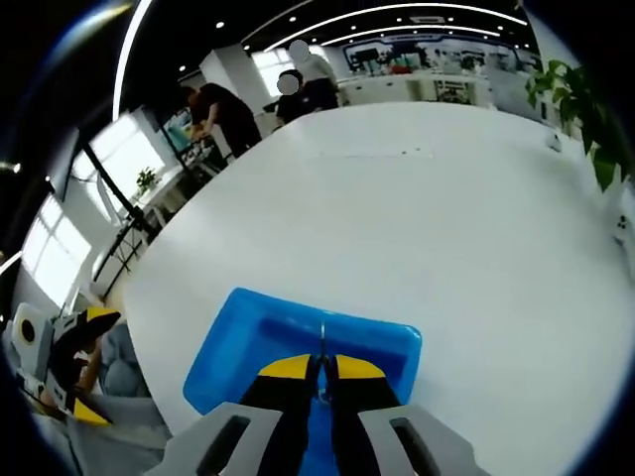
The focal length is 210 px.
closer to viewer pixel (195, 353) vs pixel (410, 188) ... pixel (195, 353)
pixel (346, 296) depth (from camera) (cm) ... 21.1
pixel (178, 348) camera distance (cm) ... 23.1
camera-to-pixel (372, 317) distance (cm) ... 18.6
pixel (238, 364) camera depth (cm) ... 18.2
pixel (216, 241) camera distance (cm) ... 37.1
